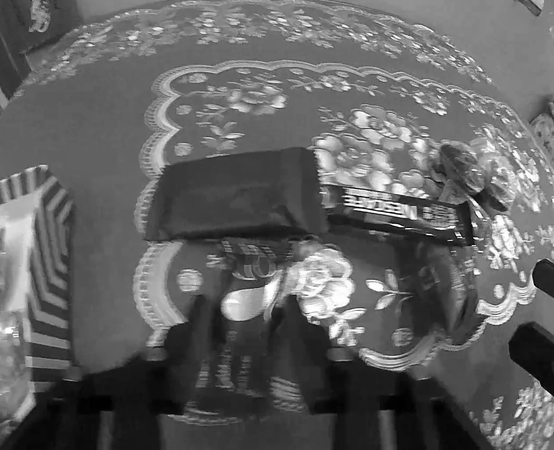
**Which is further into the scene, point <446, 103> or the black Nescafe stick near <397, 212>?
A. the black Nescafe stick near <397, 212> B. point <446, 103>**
B

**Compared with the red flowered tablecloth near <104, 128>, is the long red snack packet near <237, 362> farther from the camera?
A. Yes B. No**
B

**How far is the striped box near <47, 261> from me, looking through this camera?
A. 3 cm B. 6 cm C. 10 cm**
C

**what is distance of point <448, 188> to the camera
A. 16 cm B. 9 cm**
A

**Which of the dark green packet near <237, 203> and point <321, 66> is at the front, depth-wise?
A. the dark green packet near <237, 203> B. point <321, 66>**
A

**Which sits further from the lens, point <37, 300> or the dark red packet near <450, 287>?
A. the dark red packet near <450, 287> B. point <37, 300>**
A

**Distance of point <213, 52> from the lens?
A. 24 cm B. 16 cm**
A

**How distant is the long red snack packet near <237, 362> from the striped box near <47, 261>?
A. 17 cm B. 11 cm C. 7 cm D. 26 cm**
B

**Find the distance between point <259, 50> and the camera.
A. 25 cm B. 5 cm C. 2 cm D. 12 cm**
A

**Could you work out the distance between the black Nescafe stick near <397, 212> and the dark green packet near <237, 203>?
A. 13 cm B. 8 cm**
B

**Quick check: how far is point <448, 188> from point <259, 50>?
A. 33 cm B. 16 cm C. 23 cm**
C

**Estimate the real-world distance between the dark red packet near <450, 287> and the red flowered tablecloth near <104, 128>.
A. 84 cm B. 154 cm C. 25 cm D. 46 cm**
C

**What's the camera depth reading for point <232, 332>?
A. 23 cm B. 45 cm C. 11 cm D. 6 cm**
C

